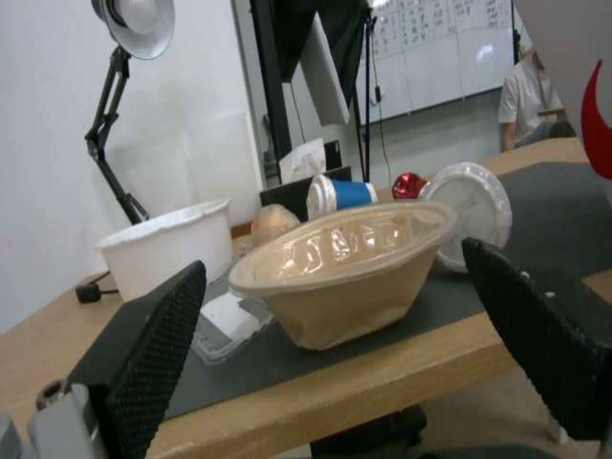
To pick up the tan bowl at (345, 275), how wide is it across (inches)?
5.7 inches.
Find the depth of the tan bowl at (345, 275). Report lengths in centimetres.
21.2 centimetres.
